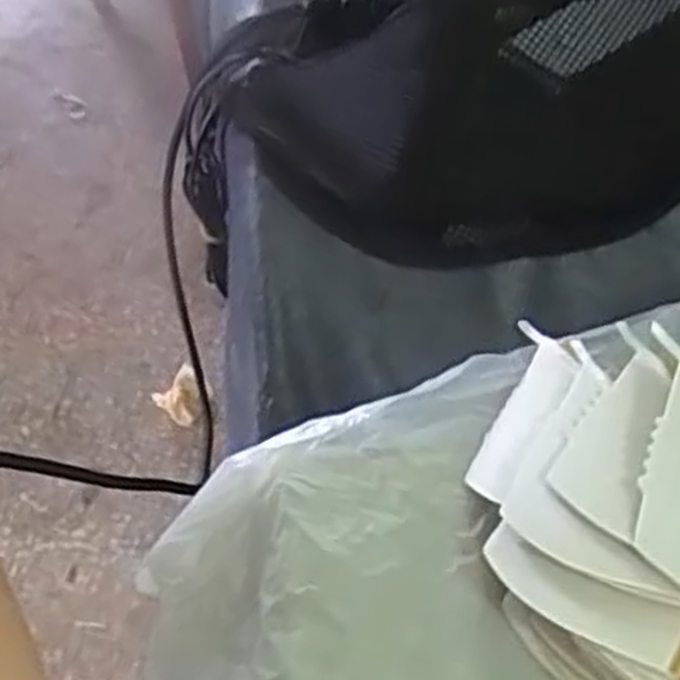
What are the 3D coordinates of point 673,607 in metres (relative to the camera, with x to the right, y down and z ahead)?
(0.105, 0.084, 0.297)

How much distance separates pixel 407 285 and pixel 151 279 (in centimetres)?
103.5

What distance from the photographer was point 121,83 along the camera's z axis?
5.920ft

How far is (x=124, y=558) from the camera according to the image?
47.85 inches

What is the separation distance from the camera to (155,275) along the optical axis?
4.801 ft

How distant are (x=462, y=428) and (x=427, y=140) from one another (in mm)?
181

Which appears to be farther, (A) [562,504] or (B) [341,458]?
(B) [341,458]

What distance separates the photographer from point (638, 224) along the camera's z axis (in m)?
0.50

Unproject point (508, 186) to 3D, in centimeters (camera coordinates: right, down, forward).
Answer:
(8.9, -8.1, 50.5)

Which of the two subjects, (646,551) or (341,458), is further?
(341,458)

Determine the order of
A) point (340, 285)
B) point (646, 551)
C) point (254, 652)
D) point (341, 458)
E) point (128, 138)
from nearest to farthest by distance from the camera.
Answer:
point (646, 551) → point (254, 652) → point (341, 458) → point (340, 285) → point (128, 138)

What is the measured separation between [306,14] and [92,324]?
0.98 metres

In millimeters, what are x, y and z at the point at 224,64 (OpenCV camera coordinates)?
(-66, -161, 578)

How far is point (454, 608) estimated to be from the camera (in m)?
0.34

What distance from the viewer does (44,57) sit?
6.099 feet

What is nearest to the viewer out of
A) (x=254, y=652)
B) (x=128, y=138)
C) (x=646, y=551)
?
(x=646, y=551)

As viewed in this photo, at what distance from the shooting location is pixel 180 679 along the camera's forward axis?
35.8cm

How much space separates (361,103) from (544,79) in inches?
3.88

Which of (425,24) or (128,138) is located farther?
(128,138)

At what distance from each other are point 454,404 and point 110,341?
1093mm

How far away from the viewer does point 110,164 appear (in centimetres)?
167.1

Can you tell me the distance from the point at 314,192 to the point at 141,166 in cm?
120.1

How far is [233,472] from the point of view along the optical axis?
1.276 ft
